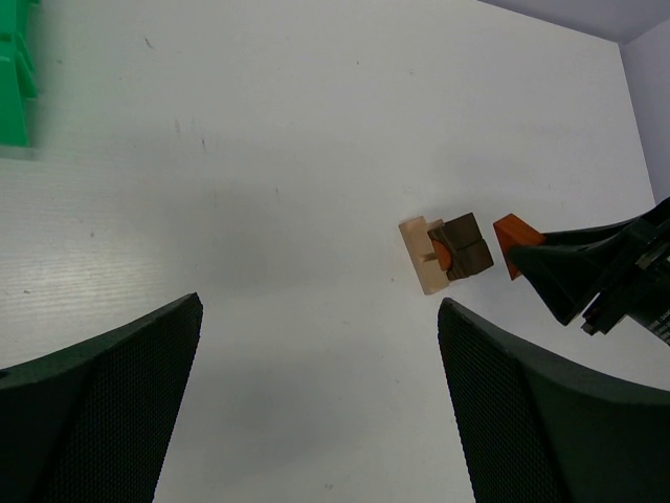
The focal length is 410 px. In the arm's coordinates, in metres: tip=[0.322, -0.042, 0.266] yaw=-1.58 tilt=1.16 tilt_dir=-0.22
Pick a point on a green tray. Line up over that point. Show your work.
Green tray: pixel (17, 70)
Going straight down, the gripper lands at: (211, 329)
Offset right in the picture ≈ -0.163 m
Offset up in the picture ≈ 0.183 m
Picture right, in the arm's axes = (cos(yaw), sin(yaw)) = (cos(-1.58), sin(-1.58)) = (-0.009, -1.000)
Picture up, in the arm's axes = (-sin(yaw), cos(yaw)) = (1.000, -0.009)
Move = offset right * picture right + offset up * picture up = -0.163 * (-0.009, -1.000) + 0.183 * (1.000, -0.009) = (0.184, 0.161) m
Goal = tip + move = (0.322, -0.042) + (0.184, 0.161) = (0.506, 0.119) m
Distance to move = sqrt(0.184^2 + 0.161^2) = 0.244 m
Lined up before the move (within 0.02 m)? 0.244 >= 0.02, so no
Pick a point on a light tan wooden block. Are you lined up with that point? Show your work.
Light tan wooden block: pixel (415, 230)
Going straight down, the gripper lands at: (211, 329)
Offset right in the picture ≈ 0.217 m
Offset up in the picture ≈ 0.119 m
Picture right, in the arm's axes = (cos(yaw), sin(yaw)) = (cos(-1.58), sin(-1.58)) = (-0.009, -1.000)
Picture up, in the arm's axes = (-sin(yaw), cos(yaw)) = (1.000, -0.009)
Move = offset right * picture right + offset up * picture up = 0.217 * (-0.009, -1.000) + 0.119 * (1.000, -0.009) = (0.117, -0.218) m
Goal = tip + move = (0.322, -0.042) + (0.117, -0.218) = (0.439, -0.260) m
Distance to move = sqrt(0.117^2 + (-0.218)^2) = 0.247 m
Lined up (within 0.02 m)? 0.247 >= 0.02, so no
